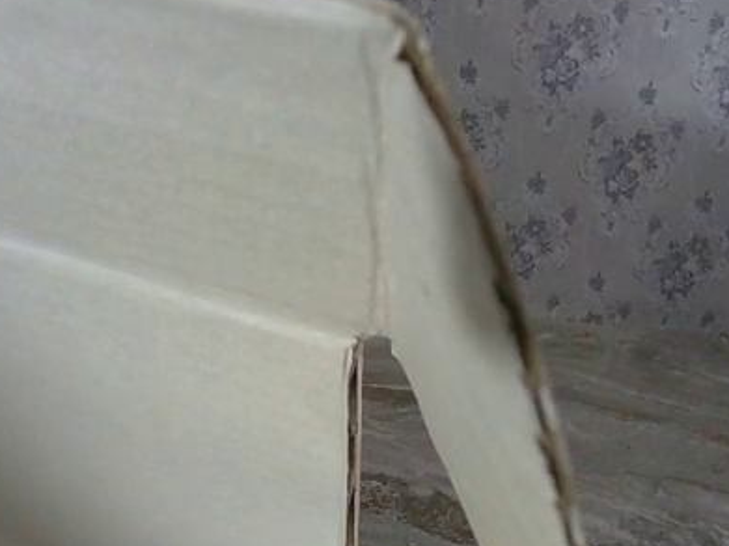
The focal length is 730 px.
> Report the point-to-point distance between the surface at <649, 537> and the surface at <716, 410>.
1) 2.4 inches
2) 25.4 inches
3) 5.3 inches
4) 11.6 inches
3
> How far off is the surface at <726, 28> from whoever took this picture?
1) 18.4 inches
2) 9.5 inches
3) 35.4 inches
4) 68.1 inches
1
> How much distance separates the camera from the surface at <700, 15>?
1) 58.9 inches
2) 18.2 inches
3) 105.8 inches
4) 32.8 inches
2
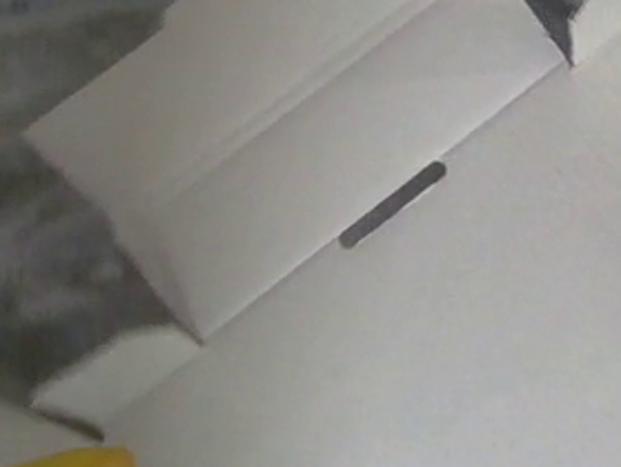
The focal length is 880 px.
> Report the point-to-point distance between the paper box @ <461, 345> and the surface at <7, 330>.
1) 10.3 inches
2) 5.1 inches
1
> How far off is the surface at <7, 330> from whoever took this picture?
1) 17.5 inches
2) 10.6 inches
1
> How much distance separates the camera from the paper box @ <461, 345>?
1) 10.2 inches
2) 1.4 inches
3) 2.7 inches
4) 5.3 inches
1
